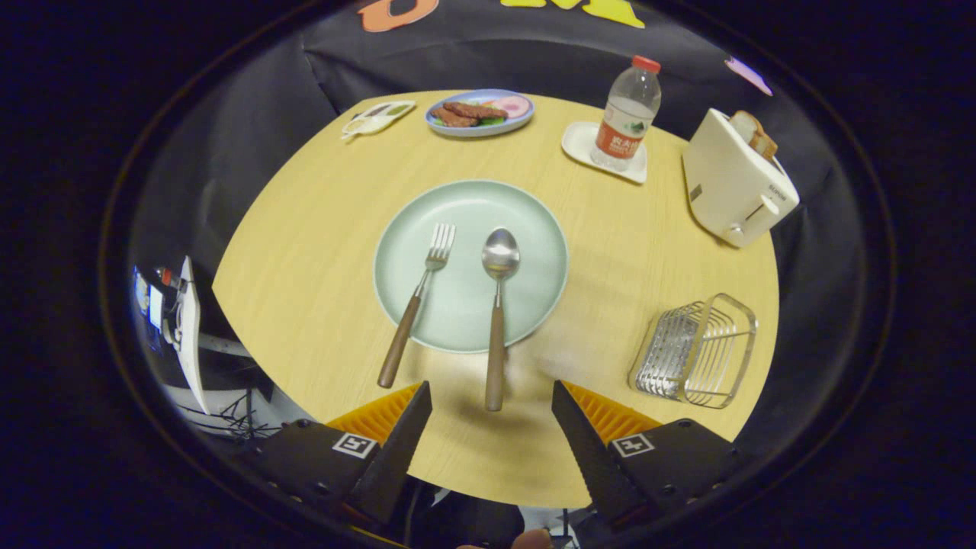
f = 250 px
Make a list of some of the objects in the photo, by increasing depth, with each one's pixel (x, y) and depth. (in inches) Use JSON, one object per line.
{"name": "light green plate", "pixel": [454, 313], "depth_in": 9.2}
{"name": "silver spoon", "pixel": [500, 253], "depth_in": 9.5}
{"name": "silver fork", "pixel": [443, 236], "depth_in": 10.4}
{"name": "brown sausage", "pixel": [463, 110], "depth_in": 12.9}

